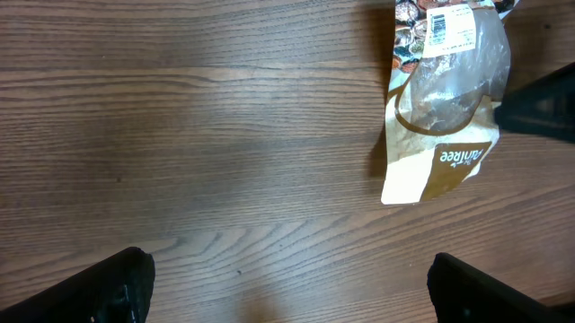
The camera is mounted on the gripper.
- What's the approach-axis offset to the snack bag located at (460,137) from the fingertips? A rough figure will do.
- 9 inches
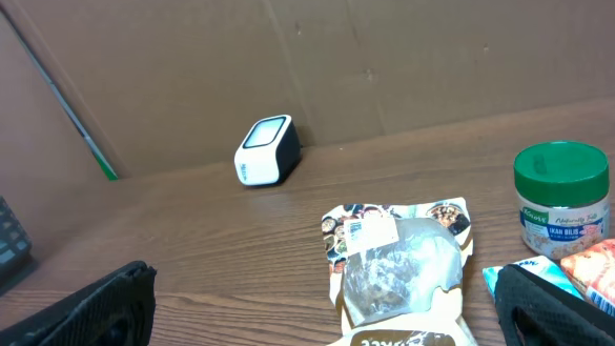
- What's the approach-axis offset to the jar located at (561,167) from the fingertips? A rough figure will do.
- 7 inches
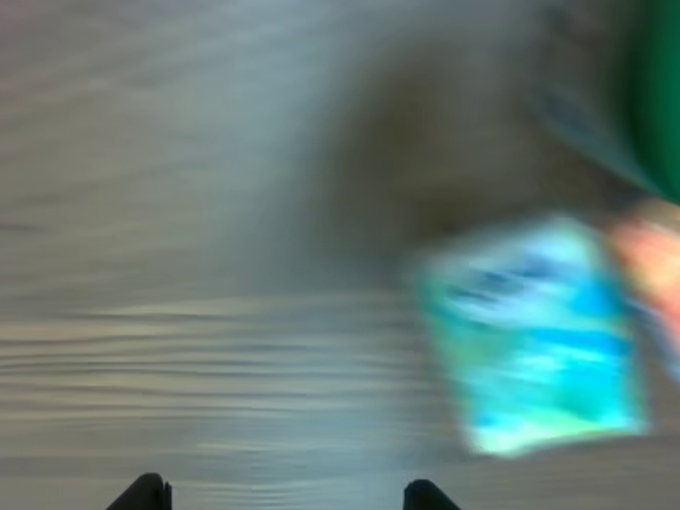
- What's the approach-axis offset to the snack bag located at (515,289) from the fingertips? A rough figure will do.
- 3 inches
